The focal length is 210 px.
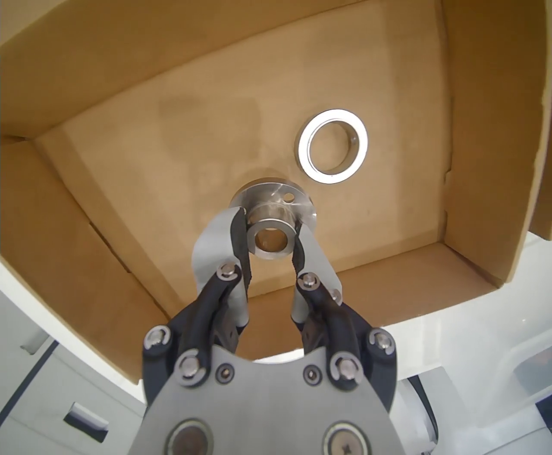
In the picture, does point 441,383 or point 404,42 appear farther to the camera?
point 441,383

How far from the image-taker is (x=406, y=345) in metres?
0.284

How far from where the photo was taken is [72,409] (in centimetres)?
40.1

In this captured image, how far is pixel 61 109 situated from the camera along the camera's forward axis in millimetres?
121

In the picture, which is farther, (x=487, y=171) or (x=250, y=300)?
(x=250, y=300)

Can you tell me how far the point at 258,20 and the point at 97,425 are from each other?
78.5 centimetres

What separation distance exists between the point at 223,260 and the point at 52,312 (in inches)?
5.42

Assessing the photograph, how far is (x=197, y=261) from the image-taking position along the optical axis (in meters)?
0.093

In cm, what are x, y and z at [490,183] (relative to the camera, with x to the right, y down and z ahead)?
(15.5, -3.2, 13.3)

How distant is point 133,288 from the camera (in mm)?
191

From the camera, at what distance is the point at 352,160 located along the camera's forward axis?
0.149 m

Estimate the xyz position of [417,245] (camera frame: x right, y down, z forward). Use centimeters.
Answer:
(14.7, 1.5, 19.9)

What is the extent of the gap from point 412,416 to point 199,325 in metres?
0.589

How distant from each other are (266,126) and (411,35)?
113mm

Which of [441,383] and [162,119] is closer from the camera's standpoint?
[162,119]

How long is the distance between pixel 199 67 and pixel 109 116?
0.235 ft

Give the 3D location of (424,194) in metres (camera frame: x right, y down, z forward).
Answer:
(0.136, -0.031, 0.175)

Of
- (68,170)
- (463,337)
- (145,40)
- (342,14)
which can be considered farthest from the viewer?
(463,337)

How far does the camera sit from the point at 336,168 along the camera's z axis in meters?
0.159

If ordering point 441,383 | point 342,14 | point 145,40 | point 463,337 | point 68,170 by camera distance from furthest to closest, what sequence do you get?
point 441,383 → point 463,337 → point 68,170 → point 342,14 → point 145,40

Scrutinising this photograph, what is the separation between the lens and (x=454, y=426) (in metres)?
0.317

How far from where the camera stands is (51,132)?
13.7 cm

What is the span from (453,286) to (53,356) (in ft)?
2.345
